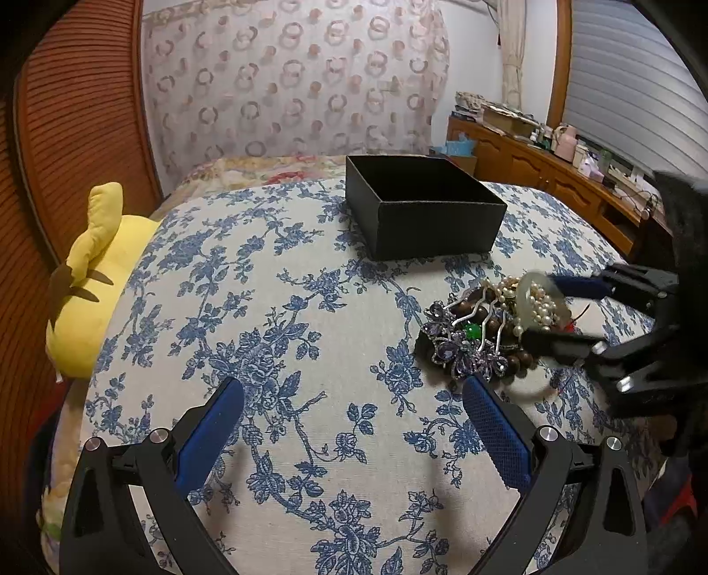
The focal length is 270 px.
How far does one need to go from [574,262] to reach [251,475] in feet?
1.273

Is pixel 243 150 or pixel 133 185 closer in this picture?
pixel 133 185

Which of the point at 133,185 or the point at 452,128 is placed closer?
the point at 133,185

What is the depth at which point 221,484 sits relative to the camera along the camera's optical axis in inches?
4.20

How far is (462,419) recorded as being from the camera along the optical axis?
0.139 metres

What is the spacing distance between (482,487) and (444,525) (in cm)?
3.0

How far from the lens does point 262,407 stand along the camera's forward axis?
14.1cm

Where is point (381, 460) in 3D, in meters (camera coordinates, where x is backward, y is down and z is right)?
(-0.123, 0.083, 0.015)

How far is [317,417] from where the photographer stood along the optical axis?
0.458 feet

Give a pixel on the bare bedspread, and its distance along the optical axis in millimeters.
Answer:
(265, 309), 191 millimeters

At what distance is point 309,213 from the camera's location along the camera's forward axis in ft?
0.943

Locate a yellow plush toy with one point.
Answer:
[93,274]

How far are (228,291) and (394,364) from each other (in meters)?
0.139

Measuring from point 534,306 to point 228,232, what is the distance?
0.925 ft

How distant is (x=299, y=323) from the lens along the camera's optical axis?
0.184m

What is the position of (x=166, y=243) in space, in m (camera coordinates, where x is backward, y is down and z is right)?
(-0.250, -0.065, -0.211)

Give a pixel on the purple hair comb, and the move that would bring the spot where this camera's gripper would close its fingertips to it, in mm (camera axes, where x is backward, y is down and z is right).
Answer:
(464, 350), offset (-17, -6, 65)

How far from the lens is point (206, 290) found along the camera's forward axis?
202 mm

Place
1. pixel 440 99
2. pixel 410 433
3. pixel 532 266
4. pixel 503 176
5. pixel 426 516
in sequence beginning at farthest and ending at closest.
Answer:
pixel 440 99, pixel 503 176, pixel 532 266, pixel 410 433, pixel 426 516

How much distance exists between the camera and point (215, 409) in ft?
0.271
